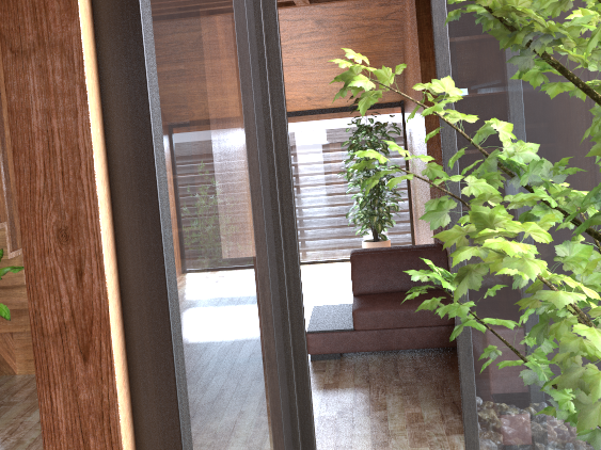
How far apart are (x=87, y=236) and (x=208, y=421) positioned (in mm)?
740

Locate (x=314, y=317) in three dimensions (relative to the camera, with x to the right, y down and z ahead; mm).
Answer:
(86, 597, 6190)

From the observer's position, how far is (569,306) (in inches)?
76.8

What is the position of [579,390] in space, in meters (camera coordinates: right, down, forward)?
(0.60, 0.36, 2.12)

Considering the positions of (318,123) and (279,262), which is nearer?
(279,262)

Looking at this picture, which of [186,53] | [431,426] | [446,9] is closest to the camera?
[186,53]

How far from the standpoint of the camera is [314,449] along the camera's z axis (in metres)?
3.27

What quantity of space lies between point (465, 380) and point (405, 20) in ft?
16.7

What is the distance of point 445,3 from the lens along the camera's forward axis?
3082mm

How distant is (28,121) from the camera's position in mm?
1090

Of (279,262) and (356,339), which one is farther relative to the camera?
(356,339)

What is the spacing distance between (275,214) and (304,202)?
644cm

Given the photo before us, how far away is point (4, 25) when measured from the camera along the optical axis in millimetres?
1078

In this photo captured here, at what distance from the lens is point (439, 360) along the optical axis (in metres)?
5.61

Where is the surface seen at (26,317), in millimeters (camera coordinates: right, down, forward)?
(-1689, 570, 5750)

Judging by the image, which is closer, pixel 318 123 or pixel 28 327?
pixel 28 327

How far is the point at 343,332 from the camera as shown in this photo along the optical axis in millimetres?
5779

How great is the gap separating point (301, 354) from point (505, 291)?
71 cm

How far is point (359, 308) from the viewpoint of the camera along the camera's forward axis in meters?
5.78

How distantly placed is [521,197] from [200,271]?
81cm

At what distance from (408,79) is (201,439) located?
6735mm

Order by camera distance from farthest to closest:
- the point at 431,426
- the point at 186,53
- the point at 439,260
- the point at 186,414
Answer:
1. the point at 439,260
2. the point at 431,426
3. the point at 186,53
4. the point at 186,414

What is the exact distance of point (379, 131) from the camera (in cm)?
921
